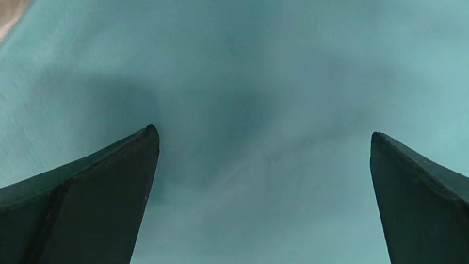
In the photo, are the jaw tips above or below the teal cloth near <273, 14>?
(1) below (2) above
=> 1
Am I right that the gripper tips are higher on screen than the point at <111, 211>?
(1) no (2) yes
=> 2
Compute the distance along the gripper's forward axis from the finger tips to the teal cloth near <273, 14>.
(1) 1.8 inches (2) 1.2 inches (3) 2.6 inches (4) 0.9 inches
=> 1
